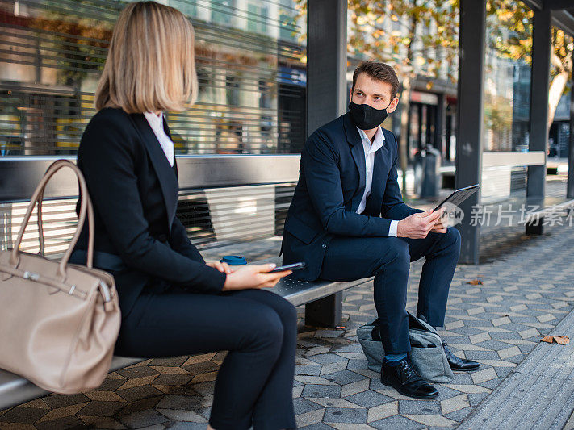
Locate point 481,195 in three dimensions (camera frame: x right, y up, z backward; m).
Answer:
(2.44, 0.24, -7.92)

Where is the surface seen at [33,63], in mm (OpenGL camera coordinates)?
(-1370, 820, -3454)

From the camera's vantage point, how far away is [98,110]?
2.34 metres

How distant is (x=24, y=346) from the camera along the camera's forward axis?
1966 mm

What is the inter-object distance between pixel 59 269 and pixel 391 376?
6.36 ft

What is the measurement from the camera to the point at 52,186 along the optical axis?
297 cm

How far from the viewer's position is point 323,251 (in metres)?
3.43

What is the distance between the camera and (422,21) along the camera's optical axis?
1466 cm

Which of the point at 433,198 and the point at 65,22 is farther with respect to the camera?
the point at 433,198

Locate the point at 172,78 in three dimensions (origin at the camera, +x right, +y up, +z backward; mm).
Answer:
(-405, 482, -2252)

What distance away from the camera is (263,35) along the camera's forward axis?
507 centimetres

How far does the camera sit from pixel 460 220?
7016mm

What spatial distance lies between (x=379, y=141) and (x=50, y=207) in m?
1.94

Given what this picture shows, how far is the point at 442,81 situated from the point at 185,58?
2696cm

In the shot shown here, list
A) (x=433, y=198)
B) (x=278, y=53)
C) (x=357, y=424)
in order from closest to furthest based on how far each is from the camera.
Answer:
(x=357, y=424) < (x=278, y=53) < (x=433, y=198)

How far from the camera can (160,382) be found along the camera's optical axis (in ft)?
11.4

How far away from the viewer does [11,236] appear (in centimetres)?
356

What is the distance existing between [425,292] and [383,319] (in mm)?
513

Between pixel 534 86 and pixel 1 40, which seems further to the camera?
pixel 534 86

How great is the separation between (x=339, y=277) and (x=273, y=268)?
3.44ft

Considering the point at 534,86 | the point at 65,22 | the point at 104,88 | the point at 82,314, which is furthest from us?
the point at 534,86

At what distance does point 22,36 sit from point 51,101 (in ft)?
1.19
